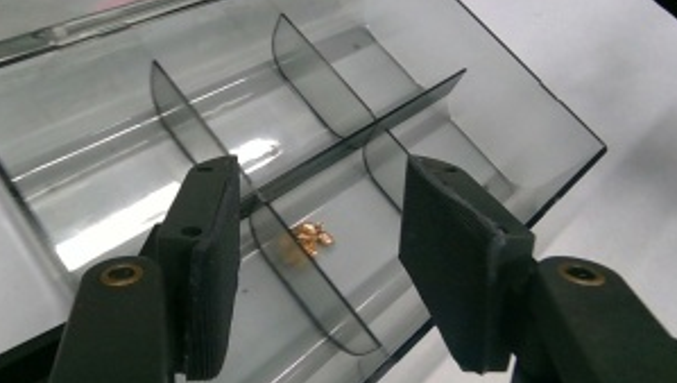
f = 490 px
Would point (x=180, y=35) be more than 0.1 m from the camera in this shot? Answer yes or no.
Yes.
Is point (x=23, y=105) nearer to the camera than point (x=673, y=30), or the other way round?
point (x=23, y=105)
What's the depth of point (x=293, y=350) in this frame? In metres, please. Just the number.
0.157
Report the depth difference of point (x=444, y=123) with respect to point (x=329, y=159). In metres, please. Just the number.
0.048
